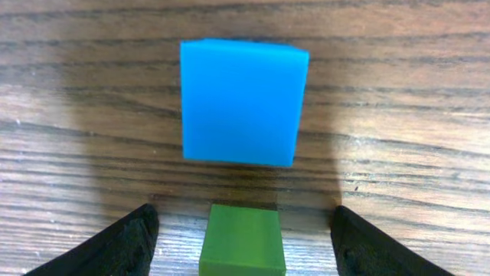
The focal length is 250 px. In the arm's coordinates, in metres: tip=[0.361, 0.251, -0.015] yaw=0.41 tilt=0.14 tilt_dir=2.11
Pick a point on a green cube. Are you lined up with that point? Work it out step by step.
Green cube: at (242, 252)
Going straight down, the gripper lands at: (244, 217)
Gap right in the image ~ 0.000 m
Gap up in the image ~ 0.004 m
Image right, in the arm's axes = (cos(yaw), sin(yaw)) = (cos(0.41), sin(0.41)) = (0.917, 0.399)
Image up, in the arm's axes = (-sin(yaw), cos(yaw)) = (-0.399, 0.917)
Move = gap right * image right + gap up * image up = 0.000 * (0.917, 0.399) + 0.004 * (-0.399, 0.917) = (-0.002, 0.004) m
Goal = tip + move = (0.361, 0.251) + (-0.002, 0.004) = (0.359, 0.255) m
Distance to move = sqrt((-0.002)**2 + 0.004**2) = 0.004 m
Lined up (within 0.02 m)? 0.004 < 0.02, so yes
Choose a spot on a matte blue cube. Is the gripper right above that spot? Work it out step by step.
Matte blue cube: at (243, 77)
Going straight down, the gripper lands at: (244, 217)
Gap right in the image ~ 0.000 m
Gap up in the image ~ 0.057 m
Image right, in the arm's axes = (cos(yaw), sin(yaw)) = (cos(0.41), sin(0.41)) = (0.917, 0.399)
Image up, in the arm's axes = (-sin(yaw), cos(yaw)) = (-0.399, 0.917)
Move = gap right * image right + gap up * image up = 0.000 * (0.917, 0.399) + 0.057 * (-0.399, 0.917) = (-0.023, 0.052) m
Goal = tip + move = (0.361, 0.251) + (-0.023, 0.052) = (0.338, 0.303) m
Distance to move = sqrt((-0.023)**2 + 0.052**2) = 0.057 m
Lined up (within 0.02 m)? 0.057 >= 0.02, so no
